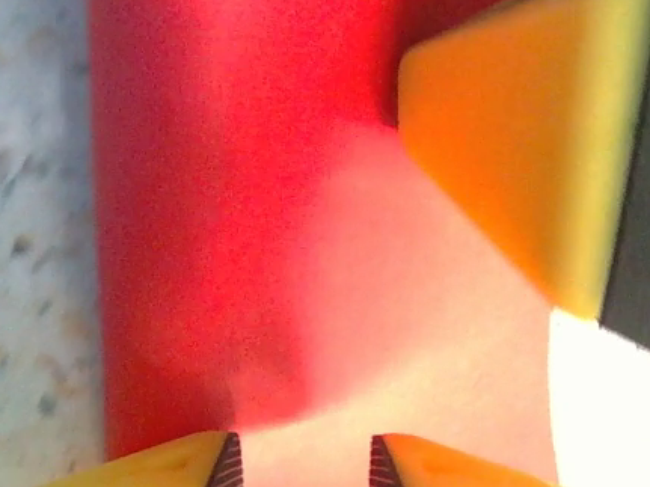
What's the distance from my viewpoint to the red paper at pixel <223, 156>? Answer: 7.3 centimetres
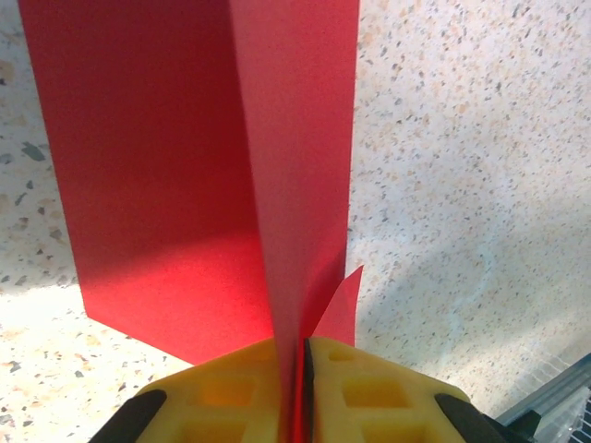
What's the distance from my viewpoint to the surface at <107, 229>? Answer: 9.7 centimetres
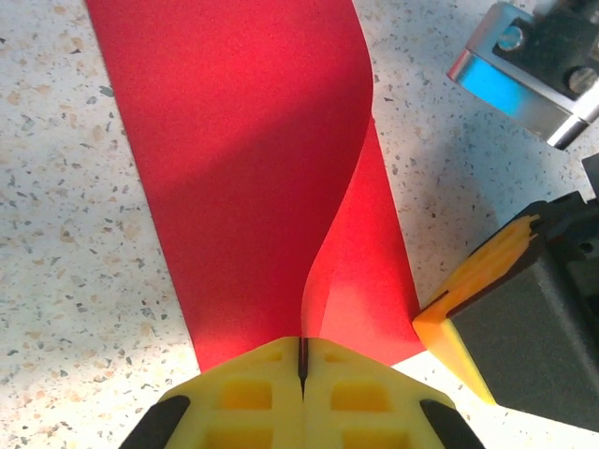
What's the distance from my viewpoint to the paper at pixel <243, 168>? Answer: 13.9 centimetres
